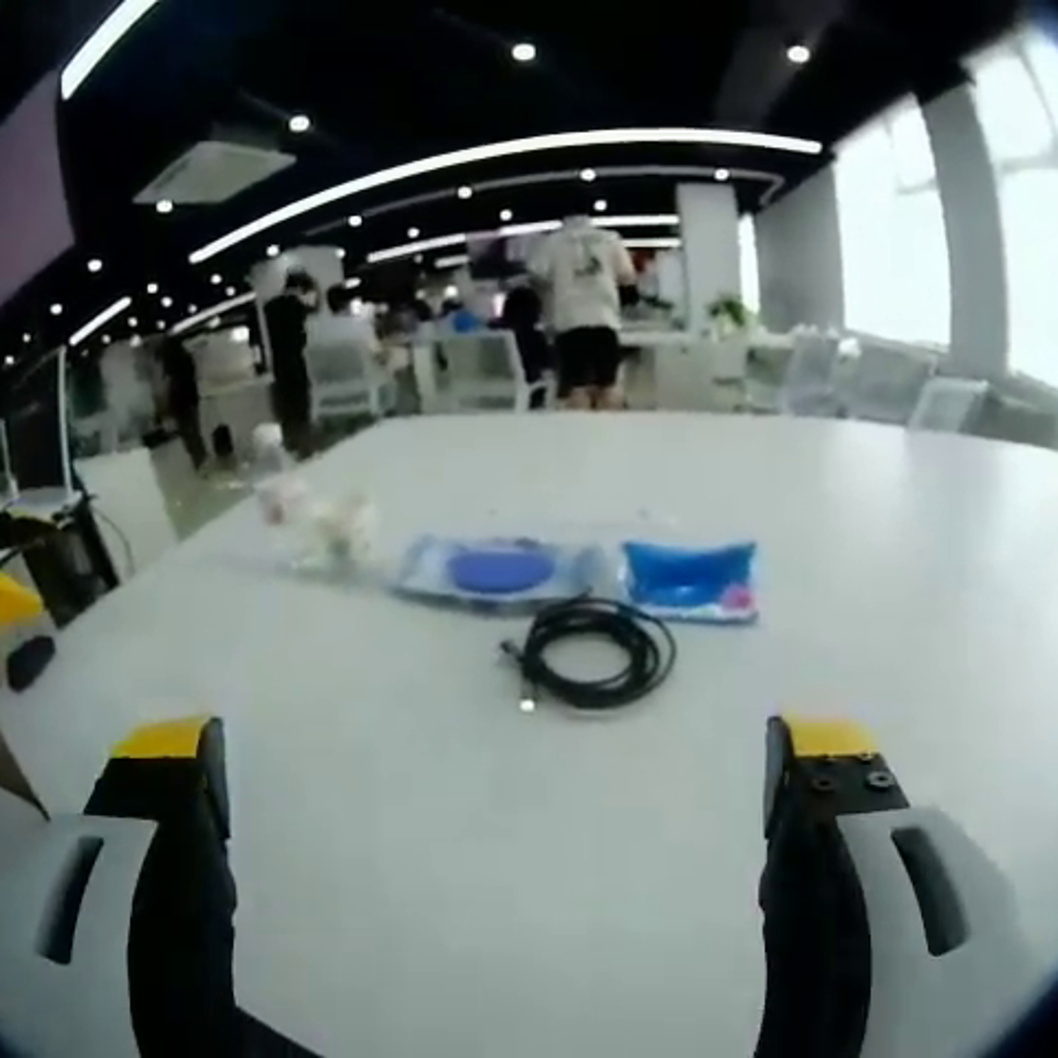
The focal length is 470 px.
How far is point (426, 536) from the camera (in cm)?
58.9
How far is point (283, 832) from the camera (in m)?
0.225
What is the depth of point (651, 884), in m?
0.179
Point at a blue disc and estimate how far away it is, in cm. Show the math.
Location: (474, 571)
Edge pixels: (448, 571), (554, 571)
Apparent size = 554 - 448 = 106 px
Actual size: about 10.9 cm
Depth = focal length * actual size / apparent size = 470 * 10.9 / 106 = 48.3 cm
